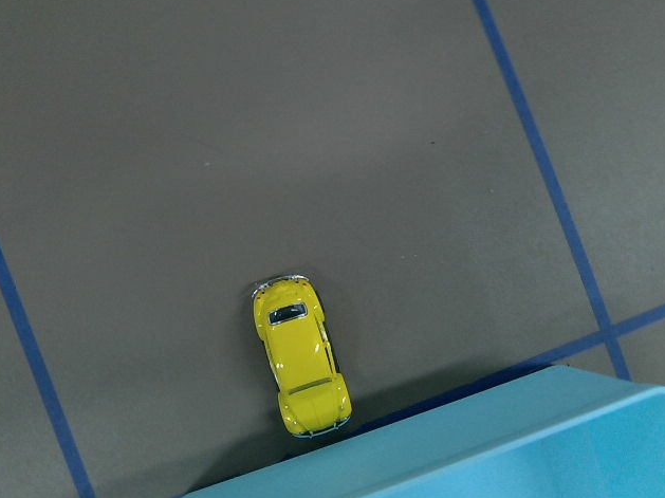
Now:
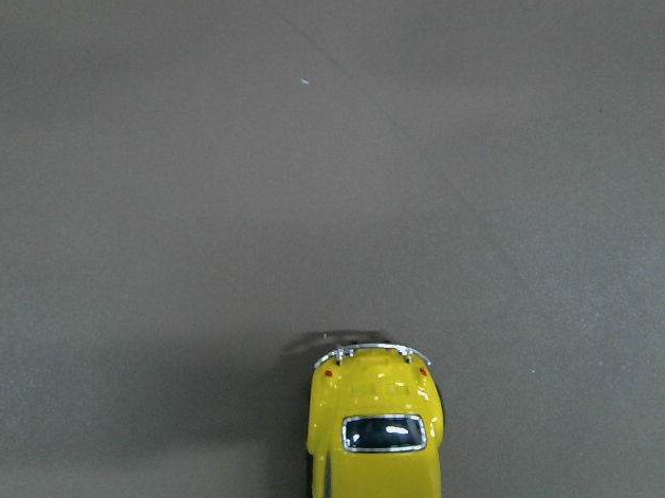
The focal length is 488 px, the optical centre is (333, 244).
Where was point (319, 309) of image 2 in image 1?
[249, 271]
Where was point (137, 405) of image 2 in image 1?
[174, 346]
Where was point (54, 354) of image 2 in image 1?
[125, 333]
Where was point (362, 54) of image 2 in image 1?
[231, 141]
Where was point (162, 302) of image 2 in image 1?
[170, 292]
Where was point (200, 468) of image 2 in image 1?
[214, 369]
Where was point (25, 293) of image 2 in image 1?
[103, 307]
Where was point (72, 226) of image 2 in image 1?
[116, 268]
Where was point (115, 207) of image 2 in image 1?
[134, 252]
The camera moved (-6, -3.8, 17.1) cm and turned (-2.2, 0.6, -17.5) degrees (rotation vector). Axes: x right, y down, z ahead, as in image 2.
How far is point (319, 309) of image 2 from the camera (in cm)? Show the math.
In image 1: (249, 271)
Lens distortion: small
With the camera's turn undone = (249, 271) rotated by (2.2, -0.6, 17.5) degrees = (242, 225)
Disparity in y = 225 - 309 = -84 px
Pixels from centre = 225 - 244 = -19 px
Depth = (focal length * move down - pixels from centre * move ahead) / disparity = (488 * (-3.8) - (-19) * 17.1) / (-84) = (-1854.4 - (-324.9)) / (-84) = -1529.5 / (-84) = 18.2 cm
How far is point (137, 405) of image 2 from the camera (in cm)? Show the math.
In image 1: (174, 346)
Lens distortion: small
With the camera's turn undone = (174, 346) rotated by (2.2, -0.6, 17.5) degrees = (149, 274)
Disparity in y = 274 - 405 = -131 px
Pixels from centre = 274 - 244 = 30 px
Depth = (focal length * move down - pixels from centre * move ahead) / disparity = (488 * (-3.8) - 30 * 17.1) / (-131) = (-1854.4 - 513) / (-131) = -2367.4 / (-131) = 18.1 cm
